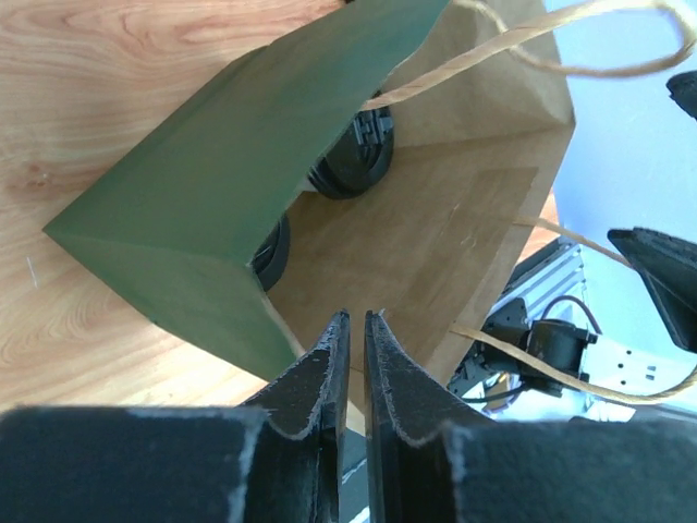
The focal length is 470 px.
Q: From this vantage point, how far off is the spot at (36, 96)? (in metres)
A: about 0.334 m
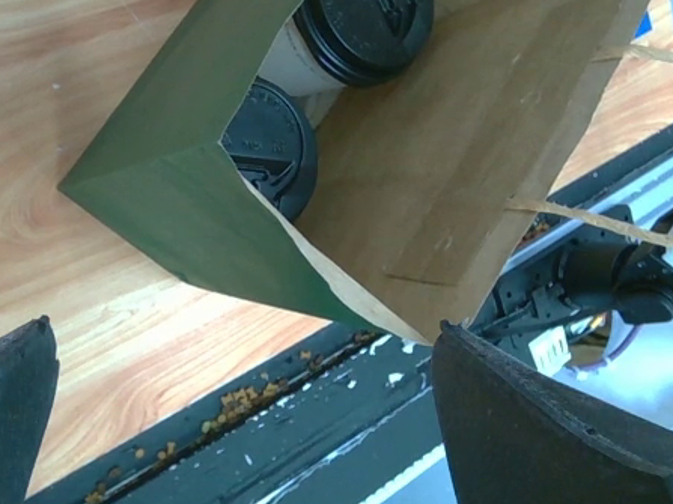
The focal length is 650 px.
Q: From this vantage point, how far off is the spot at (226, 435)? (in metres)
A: about 0.476 m
